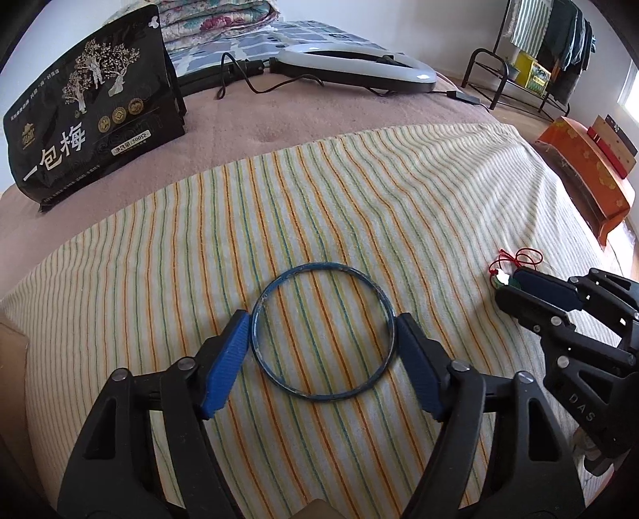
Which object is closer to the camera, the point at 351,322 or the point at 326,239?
the point at 351,322

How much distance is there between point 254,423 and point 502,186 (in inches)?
10.08

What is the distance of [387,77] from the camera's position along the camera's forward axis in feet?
0.759

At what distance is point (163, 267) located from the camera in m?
0.123

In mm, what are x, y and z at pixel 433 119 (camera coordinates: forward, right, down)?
(235, 132, -154)

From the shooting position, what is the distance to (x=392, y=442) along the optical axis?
0.278 ft

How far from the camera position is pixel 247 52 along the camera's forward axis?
0.434 metres

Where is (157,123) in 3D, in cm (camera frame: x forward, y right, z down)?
(17.4, -15.6, -12.3)

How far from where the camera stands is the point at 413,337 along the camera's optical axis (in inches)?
3.70

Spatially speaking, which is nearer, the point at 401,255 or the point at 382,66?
the point at 401,255

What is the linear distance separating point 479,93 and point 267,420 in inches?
82.40

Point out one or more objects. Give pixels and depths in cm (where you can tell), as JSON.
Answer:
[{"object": "striped towel", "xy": [359, 192], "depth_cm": 15.8}, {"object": "blue bangle", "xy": [322, 331]}, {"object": "black snack bag", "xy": [92, 100]}, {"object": "pinkish bed", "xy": [279, 116], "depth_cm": 21.6}, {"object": "green pendant", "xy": [501, 280], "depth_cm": 12.4}, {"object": "ring light", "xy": [359, 68]}]

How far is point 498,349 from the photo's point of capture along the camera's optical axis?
4.20 inches

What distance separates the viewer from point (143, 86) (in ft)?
0.462

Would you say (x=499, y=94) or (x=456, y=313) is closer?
(x=456, y=313)

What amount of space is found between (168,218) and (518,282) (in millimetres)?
243

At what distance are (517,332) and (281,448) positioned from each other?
149 mm

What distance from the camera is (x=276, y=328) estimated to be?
0.112 metres
